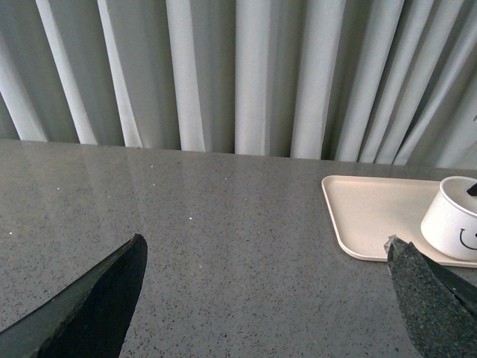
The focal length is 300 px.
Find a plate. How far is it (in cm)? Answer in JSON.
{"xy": [369, 216], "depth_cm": 50.2}
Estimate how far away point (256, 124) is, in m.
0.650
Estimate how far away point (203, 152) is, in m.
0.701
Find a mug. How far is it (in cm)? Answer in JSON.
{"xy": [455, 219], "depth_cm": 39.5}
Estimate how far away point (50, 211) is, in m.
0.502
